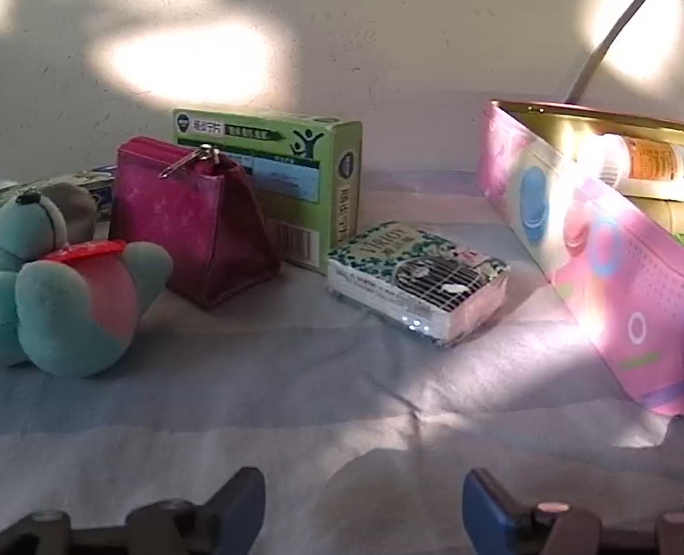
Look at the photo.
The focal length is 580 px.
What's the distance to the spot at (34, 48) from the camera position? 39.9 centimeters.
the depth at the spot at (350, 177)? 29.8 centimeters.
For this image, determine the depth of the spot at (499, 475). 18.6 centimeters.
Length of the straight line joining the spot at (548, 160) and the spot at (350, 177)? 11.2 centimeters.
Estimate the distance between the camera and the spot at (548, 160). 30.5 centimeters.
